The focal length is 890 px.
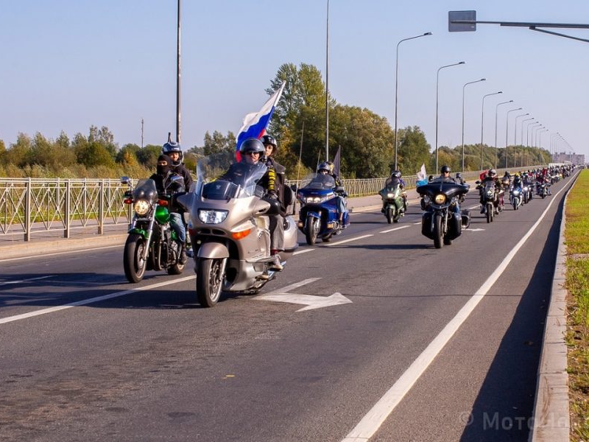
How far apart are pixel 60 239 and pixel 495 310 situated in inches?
466

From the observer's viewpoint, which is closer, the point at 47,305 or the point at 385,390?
the point at 385,390

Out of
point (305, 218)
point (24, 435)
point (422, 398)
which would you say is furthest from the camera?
point (305, 218)

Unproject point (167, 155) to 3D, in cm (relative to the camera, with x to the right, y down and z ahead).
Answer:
(-182, -94, 1284)

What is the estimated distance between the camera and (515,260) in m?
16.2

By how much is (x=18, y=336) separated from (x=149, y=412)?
2.94m

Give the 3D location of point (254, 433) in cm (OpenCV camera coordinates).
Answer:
(-23, 123, 519)

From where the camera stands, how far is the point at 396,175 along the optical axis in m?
28.9

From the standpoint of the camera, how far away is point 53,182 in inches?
853

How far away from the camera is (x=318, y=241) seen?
2024 cm

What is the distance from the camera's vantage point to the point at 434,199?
1835 centimetres

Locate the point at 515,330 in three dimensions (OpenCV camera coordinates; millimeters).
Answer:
(2165, 1070, 8772)

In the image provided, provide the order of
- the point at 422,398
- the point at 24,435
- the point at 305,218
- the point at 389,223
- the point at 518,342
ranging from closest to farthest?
1. the point at 24,435
2. the point at 422,398
3. the point at 518,342
4. the point at 305,218
5. the point at 389,223

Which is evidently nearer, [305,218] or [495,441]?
[495,441]

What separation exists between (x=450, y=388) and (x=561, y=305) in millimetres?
3486

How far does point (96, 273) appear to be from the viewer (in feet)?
44.2

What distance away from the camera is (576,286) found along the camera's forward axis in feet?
35.8

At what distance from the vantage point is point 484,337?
27.4 feet

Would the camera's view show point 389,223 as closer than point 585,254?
No

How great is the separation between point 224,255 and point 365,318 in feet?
5.35

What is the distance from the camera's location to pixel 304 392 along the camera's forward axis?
244 inches

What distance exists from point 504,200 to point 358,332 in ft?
163

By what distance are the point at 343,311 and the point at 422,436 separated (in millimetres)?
4681
